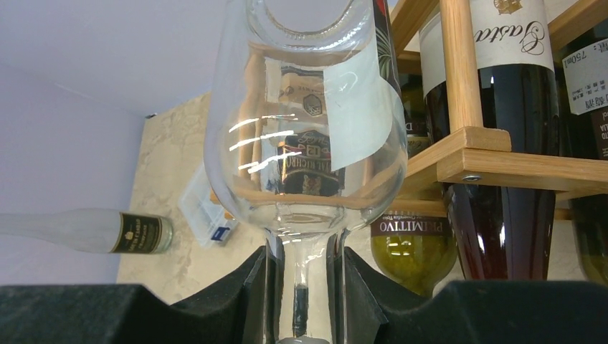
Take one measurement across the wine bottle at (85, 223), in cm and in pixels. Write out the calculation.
Physical span ≈ 7.6 cm
Edges: (85, 251), (86, 208)
Apparent span = √((86 − 85)² + (251 − 208)²) = 43 px
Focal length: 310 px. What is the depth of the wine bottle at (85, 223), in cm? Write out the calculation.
Depth = focal length × physical span ÷ apparent span = 310 × 7.6 ÷ 43 = 54.8 cm
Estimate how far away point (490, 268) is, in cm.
17.8
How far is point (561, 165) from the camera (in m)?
0.120
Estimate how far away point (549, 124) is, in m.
0.170
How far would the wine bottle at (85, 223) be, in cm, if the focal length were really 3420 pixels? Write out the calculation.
Depth = focal length × physical span ÷ apparent span = 3420 × 7.6 ÷ 43 = 604.5 cm
